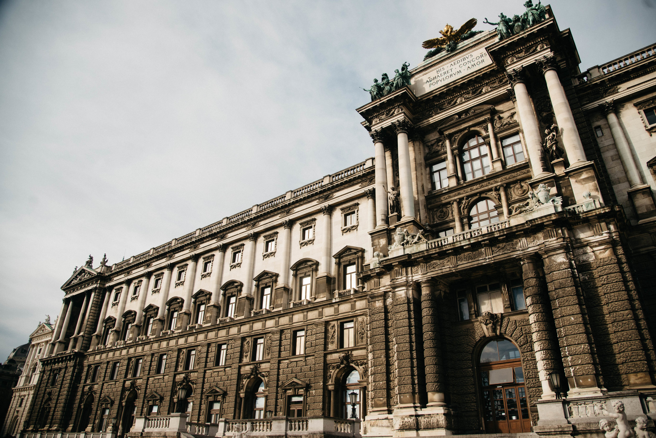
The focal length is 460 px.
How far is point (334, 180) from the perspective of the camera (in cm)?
3962

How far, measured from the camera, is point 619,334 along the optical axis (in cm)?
1914

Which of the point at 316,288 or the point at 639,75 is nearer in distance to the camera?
the point at 639,75

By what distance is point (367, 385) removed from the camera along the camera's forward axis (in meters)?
27.0

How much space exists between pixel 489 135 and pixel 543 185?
7.38m

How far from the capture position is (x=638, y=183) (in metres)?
24.3

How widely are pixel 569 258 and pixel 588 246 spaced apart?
1.17m

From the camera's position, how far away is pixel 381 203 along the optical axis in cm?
3102

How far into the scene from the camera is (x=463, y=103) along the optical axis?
103 feet

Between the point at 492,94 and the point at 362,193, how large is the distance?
480 inches

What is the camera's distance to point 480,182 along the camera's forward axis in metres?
28.7

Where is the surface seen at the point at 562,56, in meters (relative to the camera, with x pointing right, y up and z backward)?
(14.44, 9.99, -28.45)

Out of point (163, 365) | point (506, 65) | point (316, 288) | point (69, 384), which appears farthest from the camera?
point (69, 384)

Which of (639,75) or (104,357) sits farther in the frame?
(104,357)

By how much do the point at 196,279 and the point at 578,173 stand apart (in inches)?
1448

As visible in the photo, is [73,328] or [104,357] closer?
[104,357]

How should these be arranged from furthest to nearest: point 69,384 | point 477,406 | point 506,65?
point 69,384 → point 506,65 → point 477,406

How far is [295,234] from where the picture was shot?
134 feet

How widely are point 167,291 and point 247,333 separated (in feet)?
51.7

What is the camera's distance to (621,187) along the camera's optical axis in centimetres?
2495

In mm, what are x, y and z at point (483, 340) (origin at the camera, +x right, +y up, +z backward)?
(8115, -6328, -24109)

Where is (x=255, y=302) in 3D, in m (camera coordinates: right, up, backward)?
(-6.27, -7.31, -40.19)

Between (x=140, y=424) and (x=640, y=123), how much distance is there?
115 feet
